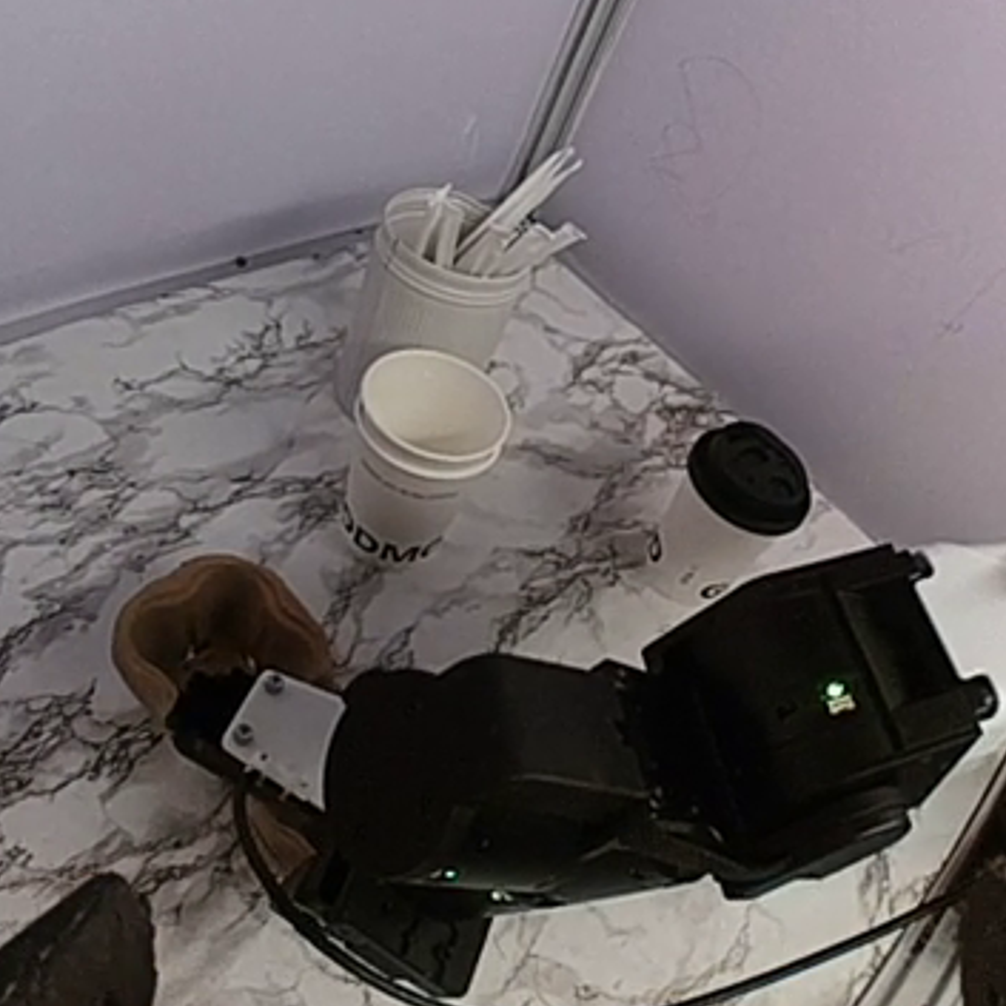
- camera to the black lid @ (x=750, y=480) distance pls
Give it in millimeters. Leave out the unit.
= 611
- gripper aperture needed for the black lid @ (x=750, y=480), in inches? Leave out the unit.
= 3.3
